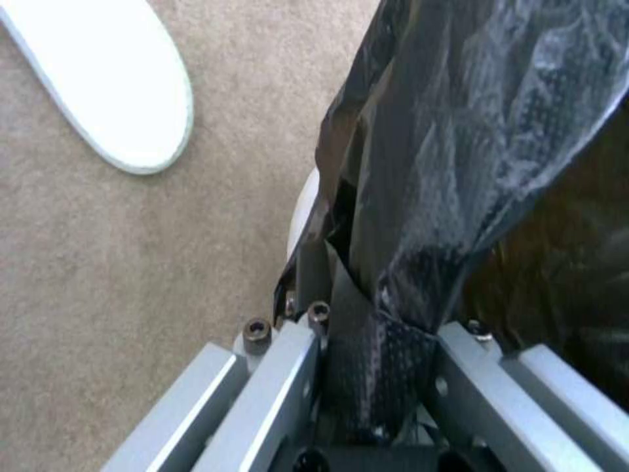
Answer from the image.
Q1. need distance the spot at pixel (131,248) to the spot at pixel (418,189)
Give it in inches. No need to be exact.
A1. roughly 13in

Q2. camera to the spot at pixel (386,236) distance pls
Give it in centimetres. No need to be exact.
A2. roughly 8cm

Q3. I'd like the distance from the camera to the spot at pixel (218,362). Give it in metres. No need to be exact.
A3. roughly 0.08m

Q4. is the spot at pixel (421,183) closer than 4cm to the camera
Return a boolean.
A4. false

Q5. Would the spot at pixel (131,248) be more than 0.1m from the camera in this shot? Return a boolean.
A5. true

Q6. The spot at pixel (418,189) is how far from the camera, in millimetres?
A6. roughly 69mm

